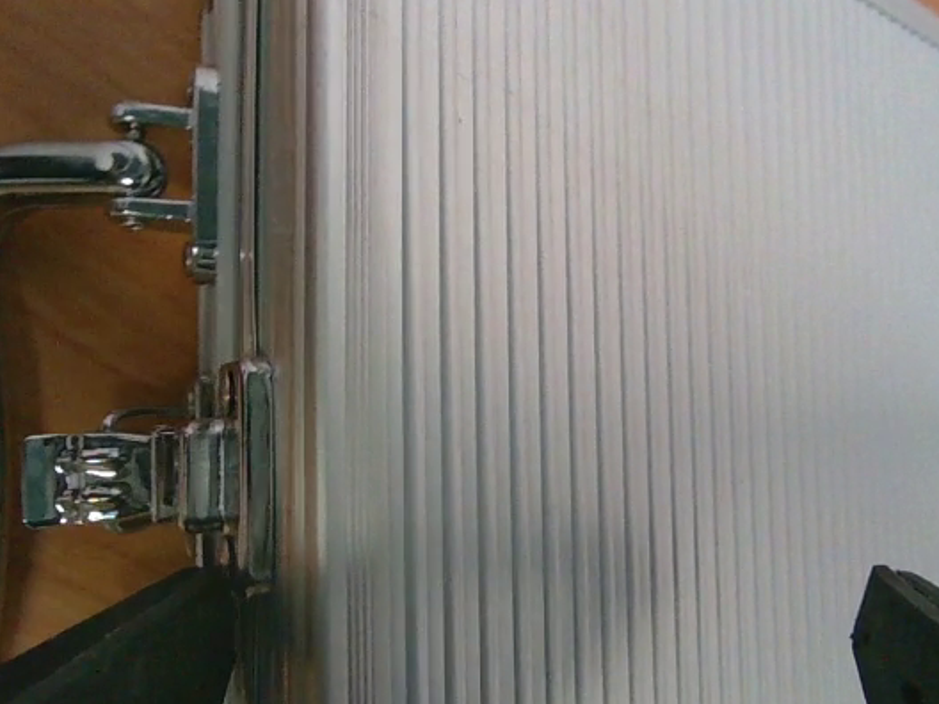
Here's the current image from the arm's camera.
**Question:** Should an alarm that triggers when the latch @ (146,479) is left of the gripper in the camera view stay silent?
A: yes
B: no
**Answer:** B

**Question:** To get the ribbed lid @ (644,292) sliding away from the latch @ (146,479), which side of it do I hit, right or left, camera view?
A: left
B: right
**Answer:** A

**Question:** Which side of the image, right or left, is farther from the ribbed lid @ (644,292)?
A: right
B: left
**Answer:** B

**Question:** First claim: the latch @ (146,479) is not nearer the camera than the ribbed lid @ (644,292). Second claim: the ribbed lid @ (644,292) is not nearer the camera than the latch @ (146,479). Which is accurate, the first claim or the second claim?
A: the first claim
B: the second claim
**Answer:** B

